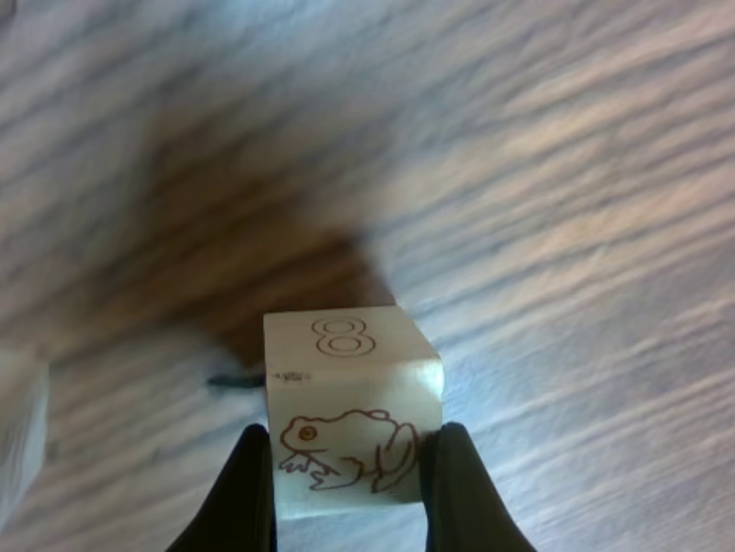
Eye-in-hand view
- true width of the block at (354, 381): 3.1 centimetres
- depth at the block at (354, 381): 8.7 centimetres
